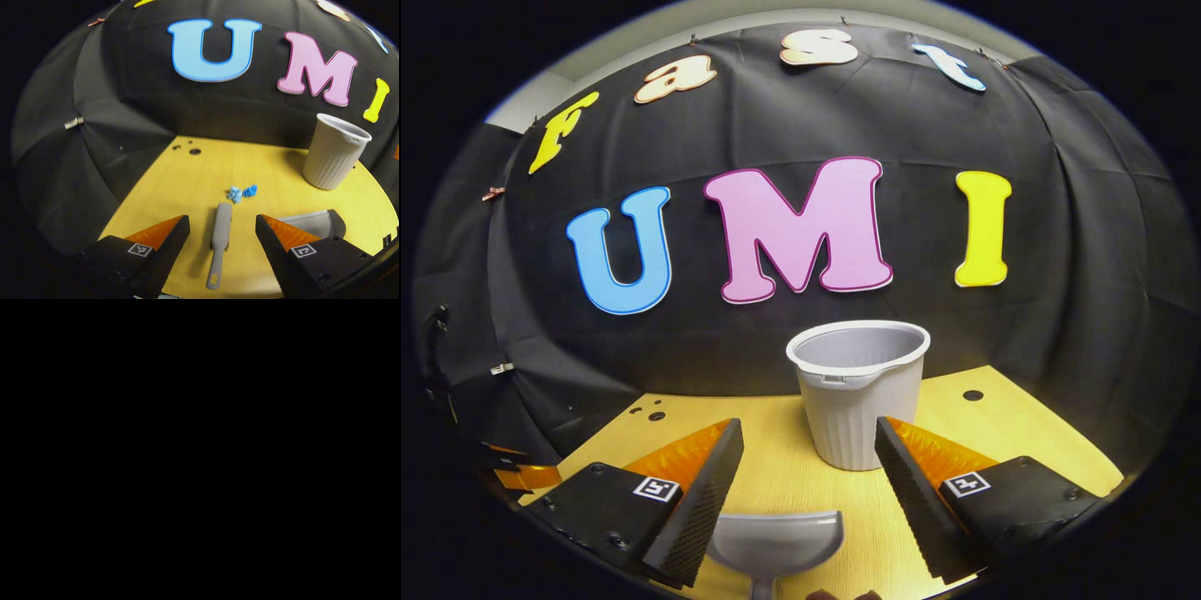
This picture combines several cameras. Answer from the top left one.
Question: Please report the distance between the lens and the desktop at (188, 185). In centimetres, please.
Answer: 44.2 cm

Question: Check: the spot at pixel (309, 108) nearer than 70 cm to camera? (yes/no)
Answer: yes

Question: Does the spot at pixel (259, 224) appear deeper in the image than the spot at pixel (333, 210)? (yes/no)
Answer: no

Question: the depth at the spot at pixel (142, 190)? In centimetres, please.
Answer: 42.2 cm

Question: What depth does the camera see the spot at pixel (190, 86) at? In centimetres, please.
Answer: 52.3 cm

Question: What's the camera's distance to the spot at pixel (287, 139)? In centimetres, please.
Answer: 56.7 cm

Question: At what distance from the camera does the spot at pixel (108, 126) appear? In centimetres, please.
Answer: 59.4 cm

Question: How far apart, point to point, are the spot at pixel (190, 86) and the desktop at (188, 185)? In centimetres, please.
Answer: 41.9 cm

